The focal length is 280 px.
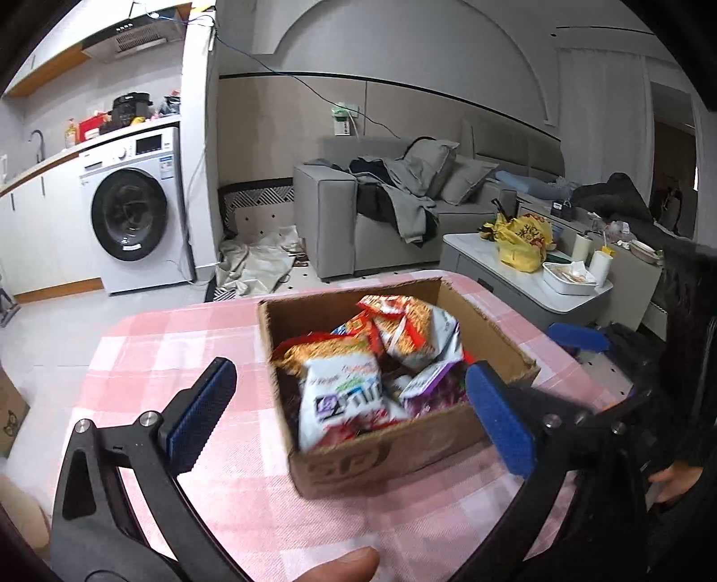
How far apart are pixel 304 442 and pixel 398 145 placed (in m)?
2.315

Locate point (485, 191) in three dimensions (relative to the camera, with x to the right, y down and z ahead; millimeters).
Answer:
(1038, -694, 1904)

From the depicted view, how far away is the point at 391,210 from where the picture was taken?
146.3 cm

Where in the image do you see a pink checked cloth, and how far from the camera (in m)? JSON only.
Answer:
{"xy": [179, 340], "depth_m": 0.369}

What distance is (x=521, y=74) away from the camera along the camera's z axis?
86.92 inches

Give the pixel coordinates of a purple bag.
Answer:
(430, 385)

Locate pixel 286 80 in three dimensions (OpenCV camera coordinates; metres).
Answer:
(-0.497, -1.528, 1.670)

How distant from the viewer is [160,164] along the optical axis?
1143 millimetres

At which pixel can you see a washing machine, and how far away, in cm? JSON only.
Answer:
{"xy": [135, 206], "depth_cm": 122.6}

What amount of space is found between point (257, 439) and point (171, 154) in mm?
1522

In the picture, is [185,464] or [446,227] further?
[446,227]

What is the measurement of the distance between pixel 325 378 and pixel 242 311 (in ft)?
1.039

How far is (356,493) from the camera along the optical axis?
0.655 ft

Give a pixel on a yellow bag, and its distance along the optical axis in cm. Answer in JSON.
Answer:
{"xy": [522, 242], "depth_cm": 87.0}

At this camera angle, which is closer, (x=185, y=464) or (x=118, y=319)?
(x=185, y=464)

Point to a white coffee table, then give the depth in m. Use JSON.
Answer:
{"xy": [471, 251], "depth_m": 1.046}

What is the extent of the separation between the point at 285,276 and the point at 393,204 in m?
0.764

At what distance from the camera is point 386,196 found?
1456 mm

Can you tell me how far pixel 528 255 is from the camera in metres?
0.861

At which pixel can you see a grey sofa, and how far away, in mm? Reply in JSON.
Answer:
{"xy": [359, 224], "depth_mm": 1465}

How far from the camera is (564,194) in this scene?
227.1cm

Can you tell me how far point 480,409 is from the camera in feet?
0.295

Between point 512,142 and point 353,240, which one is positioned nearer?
point 353,240
